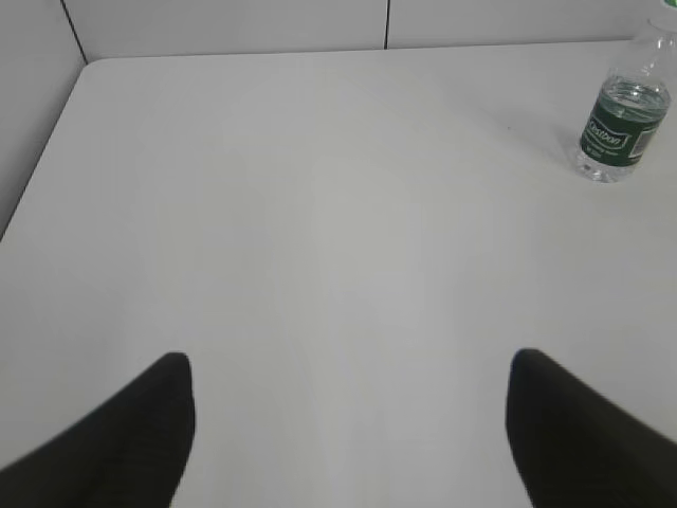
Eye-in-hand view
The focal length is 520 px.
Operator: Estimate the extra distance from the camera to the spot at (204, 203) compared with the spot at (230, 434). [m] Leave out the unit.
Robot: 0.155
Operator: Identify the one closer to the camera: the spot at (202, 298) or the spot at (493, 459).
Robot: spot at (493, 459)
Operator: Tell which is farther away: the spot at (275, 58) or the spot at (512, 288).
Robot: spot at (275, 58)
